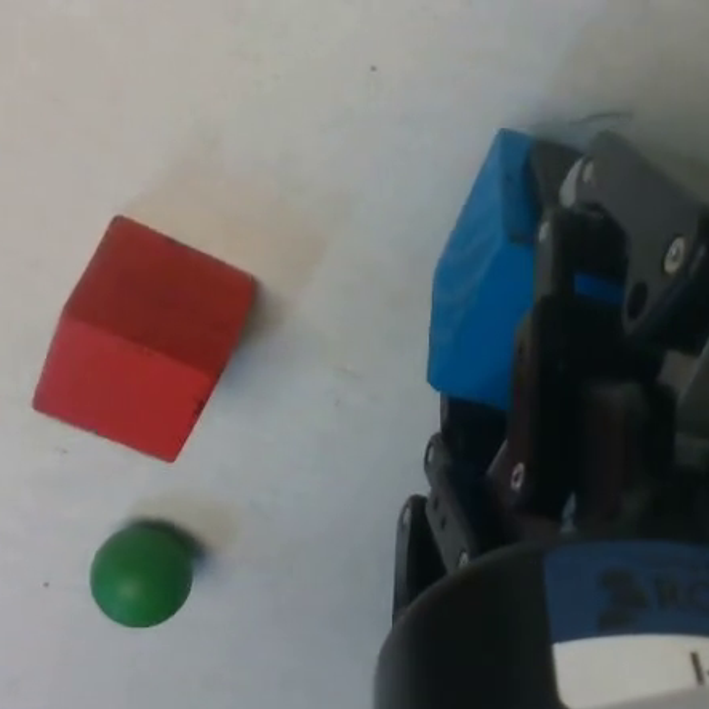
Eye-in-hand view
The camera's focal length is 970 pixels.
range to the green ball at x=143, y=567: 41.2 centimeters
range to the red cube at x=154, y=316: 29.4 centimeters
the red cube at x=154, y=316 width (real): 4.8 centimeters
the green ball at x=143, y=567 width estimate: 4.2 centimeters
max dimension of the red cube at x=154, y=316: 6.7 centimeters
